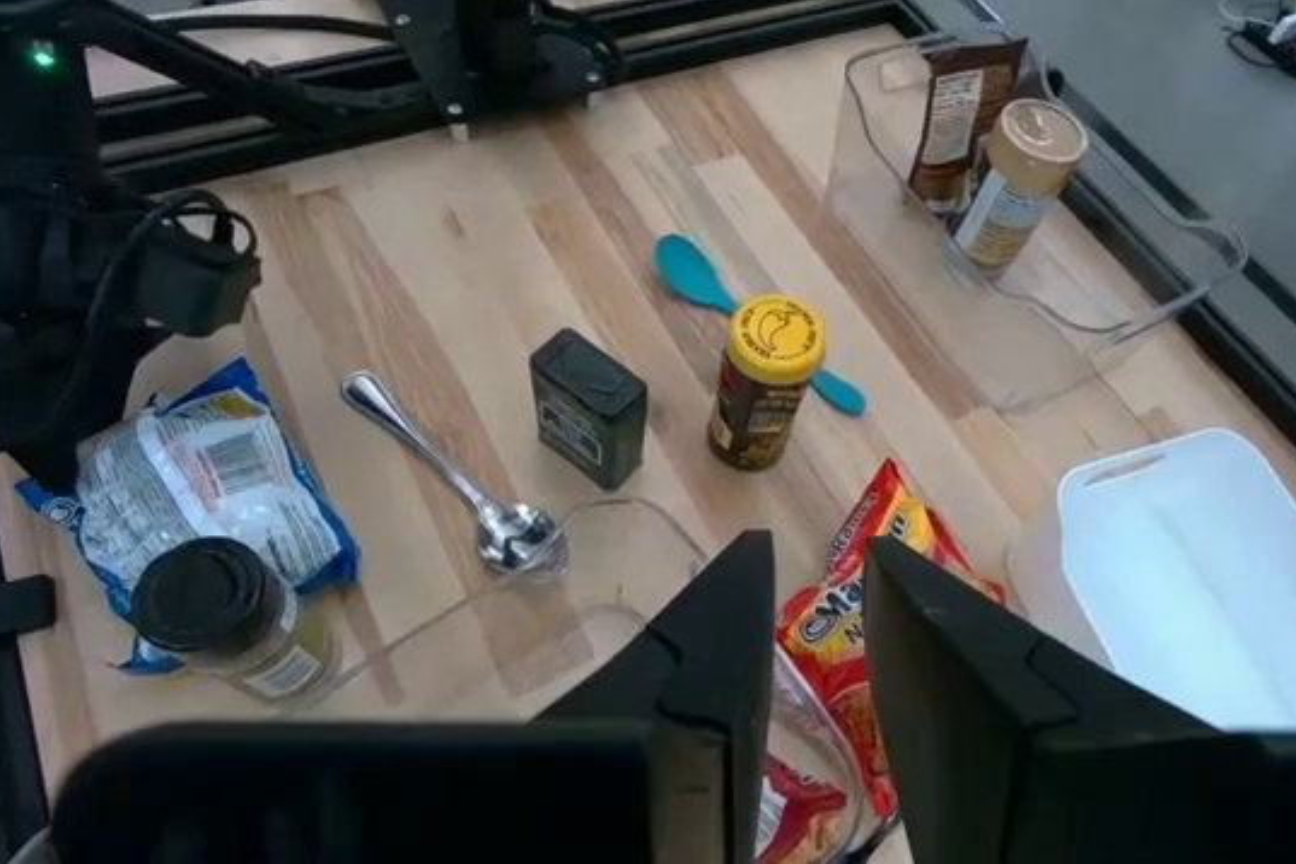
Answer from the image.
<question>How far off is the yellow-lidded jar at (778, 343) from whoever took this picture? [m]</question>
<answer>0.386</answer>
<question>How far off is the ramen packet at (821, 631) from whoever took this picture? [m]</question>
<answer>0.372</answer>
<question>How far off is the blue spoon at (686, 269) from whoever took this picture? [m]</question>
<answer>0.531</answer>
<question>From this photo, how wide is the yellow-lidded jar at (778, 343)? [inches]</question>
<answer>1.8</answer>
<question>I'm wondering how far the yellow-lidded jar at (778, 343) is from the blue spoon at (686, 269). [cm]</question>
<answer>16.9</answer>
